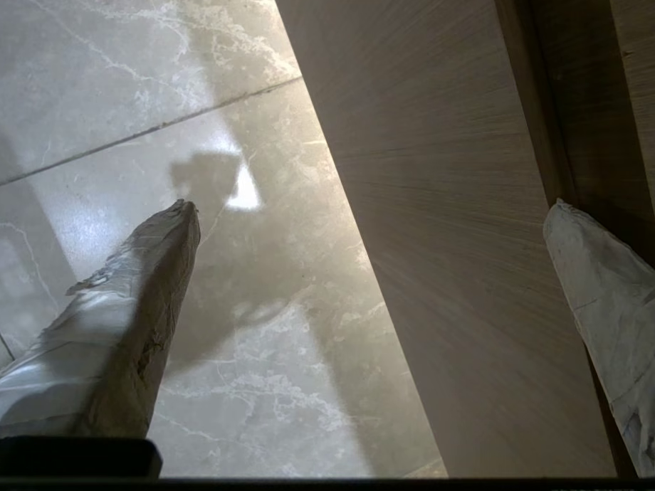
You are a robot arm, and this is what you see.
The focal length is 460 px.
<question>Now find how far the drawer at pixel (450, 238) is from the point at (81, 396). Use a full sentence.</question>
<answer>The vector from the point at (81, 396) to the drawer at pixel (450, 238) has a length of 145 millimeters.</answer>
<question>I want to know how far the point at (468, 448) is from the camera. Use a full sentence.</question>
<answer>The distance between the lens and the point at (468, 448) is 292 millimeters.</answer>
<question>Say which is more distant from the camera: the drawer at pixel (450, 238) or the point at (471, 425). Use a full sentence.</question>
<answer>Comparing the point at (471, 425) and the drawer at pixel (450, 238), the more distant object is the point at (471, 425).</answer>
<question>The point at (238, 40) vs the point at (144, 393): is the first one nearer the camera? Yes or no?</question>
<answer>no</answer>
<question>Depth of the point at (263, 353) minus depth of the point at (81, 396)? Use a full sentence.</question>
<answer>Seen from the camera, the point at (263, 353) lies further off than the point at (81, 396) by about 535 millimeters.</answer>
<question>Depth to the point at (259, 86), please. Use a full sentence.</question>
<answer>The point at (259, 86) lies at roughly 553 millimeters from the camera.</answer>
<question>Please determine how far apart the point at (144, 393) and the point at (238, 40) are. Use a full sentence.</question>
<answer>In the real scene, the point at (144, 393) and the point at (238, 40) are separated by 534 millimeters, point to point.</answer>
